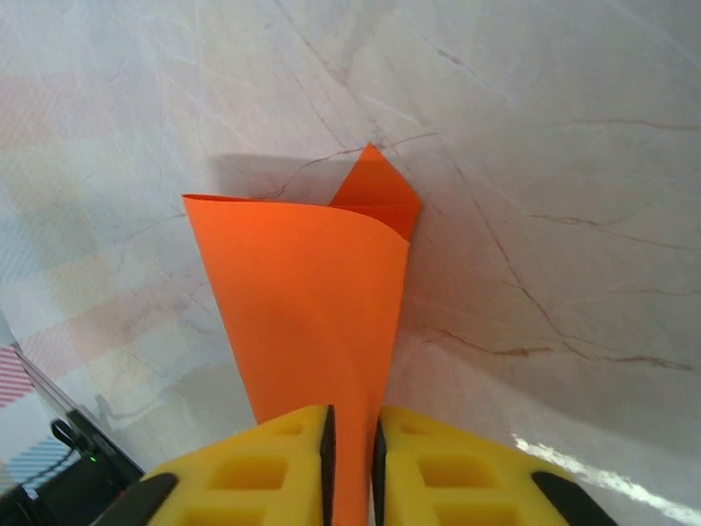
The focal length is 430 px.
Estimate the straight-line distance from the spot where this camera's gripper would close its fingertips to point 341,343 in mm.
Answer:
31

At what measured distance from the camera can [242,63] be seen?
110 mm

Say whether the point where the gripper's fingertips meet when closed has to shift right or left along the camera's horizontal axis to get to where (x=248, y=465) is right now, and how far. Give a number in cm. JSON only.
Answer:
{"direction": "left", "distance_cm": 1.8}

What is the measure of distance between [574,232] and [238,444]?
0.226ft

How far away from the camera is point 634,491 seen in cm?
8.8

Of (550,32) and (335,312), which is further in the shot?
(335,312)

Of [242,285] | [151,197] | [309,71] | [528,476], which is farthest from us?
[151,197]

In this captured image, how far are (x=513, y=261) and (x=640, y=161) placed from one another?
0.028m

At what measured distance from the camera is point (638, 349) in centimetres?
7.7

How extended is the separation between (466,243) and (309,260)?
4.2 cm

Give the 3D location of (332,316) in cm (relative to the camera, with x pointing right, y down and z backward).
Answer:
(-0.4, 1.4, -11.9)

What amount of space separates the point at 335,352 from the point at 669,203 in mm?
86

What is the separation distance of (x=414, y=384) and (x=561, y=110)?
0.076 m

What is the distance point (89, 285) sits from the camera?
0.888ft

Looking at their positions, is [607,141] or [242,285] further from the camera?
[242,285]

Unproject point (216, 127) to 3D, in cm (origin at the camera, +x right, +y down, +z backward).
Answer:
(-3.8, -4.1, -12.8)

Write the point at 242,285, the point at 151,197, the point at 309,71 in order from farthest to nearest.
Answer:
the point at 151,197 → the point at 242,285 → the point at 309,71

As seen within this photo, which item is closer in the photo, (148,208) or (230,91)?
(230,91)

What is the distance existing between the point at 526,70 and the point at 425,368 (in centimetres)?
7.3

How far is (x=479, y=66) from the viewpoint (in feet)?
0.245

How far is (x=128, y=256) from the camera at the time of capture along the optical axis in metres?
0.211

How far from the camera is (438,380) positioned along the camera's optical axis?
4.37 inches

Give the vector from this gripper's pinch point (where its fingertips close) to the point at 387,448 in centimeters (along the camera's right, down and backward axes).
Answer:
(0.5, -0.5, 2.2)

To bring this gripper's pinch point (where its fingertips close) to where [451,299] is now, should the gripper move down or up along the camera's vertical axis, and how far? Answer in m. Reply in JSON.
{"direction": "up", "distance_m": 0.027}

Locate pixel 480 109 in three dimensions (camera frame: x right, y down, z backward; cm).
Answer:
(2.4, -2.8, -7.8)

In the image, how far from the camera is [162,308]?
209mm

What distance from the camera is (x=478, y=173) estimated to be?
8.3cm
